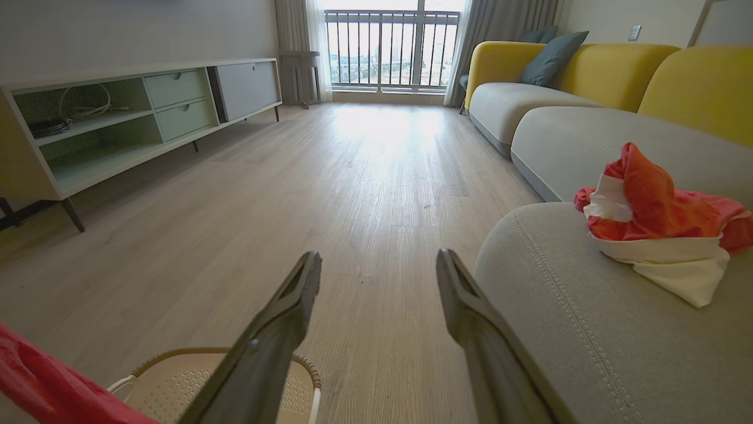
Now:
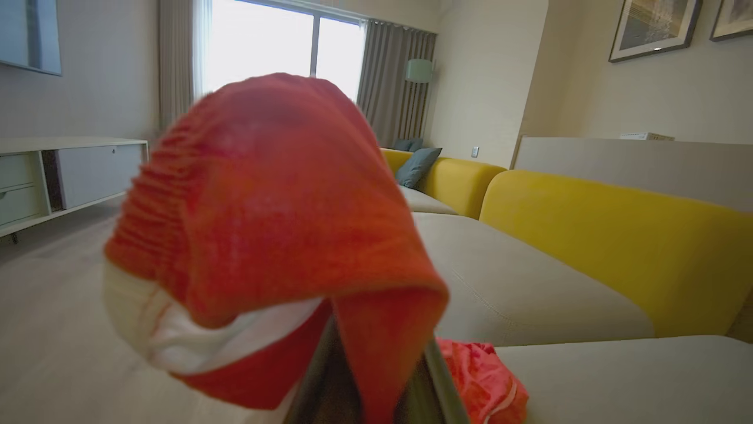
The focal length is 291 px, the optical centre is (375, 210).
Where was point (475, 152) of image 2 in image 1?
[634, 33]
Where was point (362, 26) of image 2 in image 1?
out of view
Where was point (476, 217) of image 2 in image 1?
[634, 109]
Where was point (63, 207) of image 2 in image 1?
[226, 119]
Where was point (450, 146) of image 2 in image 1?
[597, 31]
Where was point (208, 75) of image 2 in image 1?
out of view
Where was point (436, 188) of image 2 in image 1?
[576, 82]
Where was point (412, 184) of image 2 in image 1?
[545, 80]
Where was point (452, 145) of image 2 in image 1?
[599, 29]
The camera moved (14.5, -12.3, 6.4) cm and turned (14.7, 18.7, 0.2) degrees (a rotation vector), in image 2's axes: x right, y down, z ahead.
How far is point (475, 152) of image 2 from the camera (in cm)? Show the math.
In image 1: (634, 33)
Lens distortion: too large to triangulate
Estimated depth ≈ 253.9 cm
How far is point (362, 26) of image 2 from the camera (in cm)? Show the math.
In image 1: out of view, so can't triangulate
Estimated depth ≈ 360.0 cm
